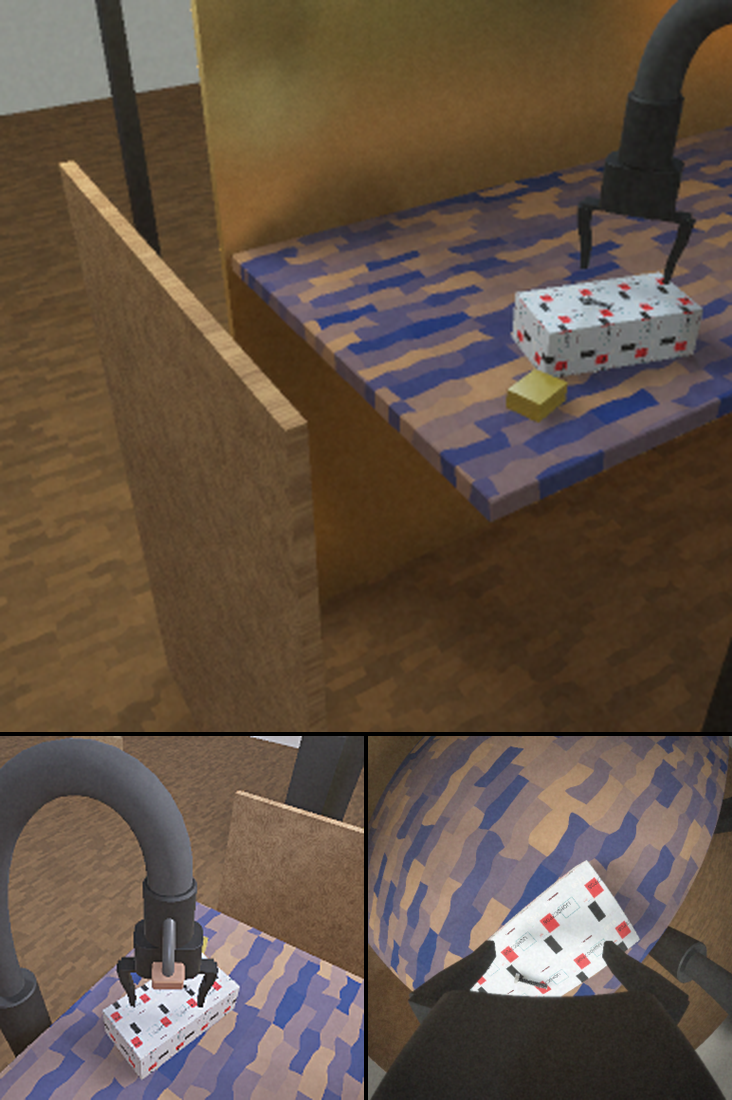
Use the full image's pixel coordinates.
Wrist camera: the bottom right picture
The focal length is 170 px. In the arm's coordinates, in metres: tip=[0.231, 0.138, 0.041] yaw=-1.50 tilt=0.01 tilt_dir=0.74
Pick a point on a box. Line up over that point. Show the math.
Box: pixel (558, 938)
Where the gripper would land: (549, 939)
Offset right in the picture ≈ 0.009 m
Offset up in the picture ≈ 0.001 m
Picture right, in the arm's axes = (cos(yaw), sin(yaw)) = (cos(-1.50), sin(-1.50)) = (0.071, -0.997)
Picture up, in the arm's axes = (-sin(yaw), cos(yaw)) = (0.997, 0.071)
Move = offset right · picture right + offset up · picture up = 0.009 · (0.071, -0.997) + 0.001 · (0.997, 0.071) = (0.002, -0.009) m
Goal = tip + move = (0.231, 0.138) + (0.002, -0.009) = (0.233, 0.129) m
Distance to move = √(0.002² + (-0.009)²) = 0.009 m
Lined up before the move (within 0.02 m)? 0.009 < 0.02, so yes
